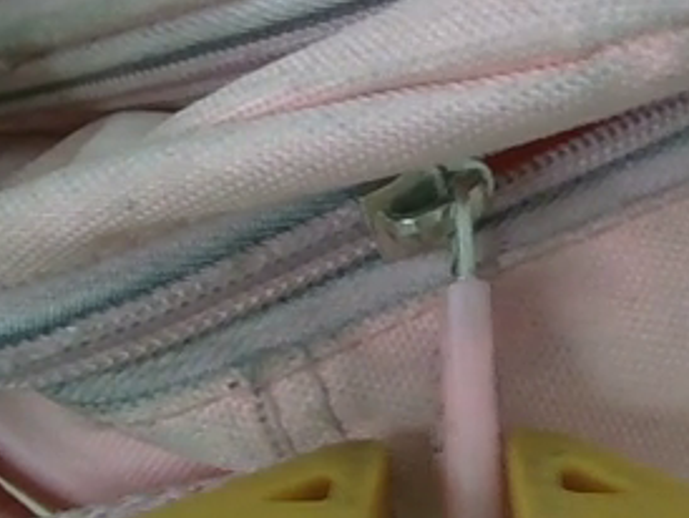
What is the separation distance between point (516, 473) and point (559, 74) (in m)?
0.033

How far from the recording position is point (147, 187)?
87 mm

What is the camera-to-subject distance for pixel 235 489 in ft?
0.274

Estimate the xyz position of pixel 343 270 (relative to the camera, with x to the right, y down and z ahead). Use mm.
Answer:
(0, 1, 93)

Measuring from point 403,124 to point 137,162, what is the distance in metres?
0.024

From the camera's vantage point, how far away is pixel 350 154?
3.26 inches

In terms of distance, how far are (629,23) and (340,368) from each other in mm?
41

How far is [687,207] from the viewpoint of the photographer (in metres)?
0.093

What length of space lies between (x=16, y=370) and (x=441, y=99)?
1.96 inches

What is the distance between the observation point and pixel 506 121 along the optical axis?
82mm

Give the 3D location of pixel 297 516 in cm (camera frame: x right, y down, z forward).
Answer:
(-0.3, 1.9, 7.8)

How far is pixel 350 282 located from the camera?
0.093 meters

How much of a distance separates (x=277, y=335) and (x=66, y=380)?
0.022m

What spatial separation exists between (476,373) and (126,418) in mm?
38

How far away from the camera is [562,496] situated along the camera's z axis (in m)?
0.080

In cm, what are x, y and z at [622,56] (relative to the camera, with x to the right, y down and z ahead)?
(2.3, -1.7, 8.0)

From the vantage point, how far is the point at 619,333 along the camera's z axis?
0.317 ft

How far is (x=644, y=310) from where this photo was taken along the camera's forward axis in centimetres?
9.6
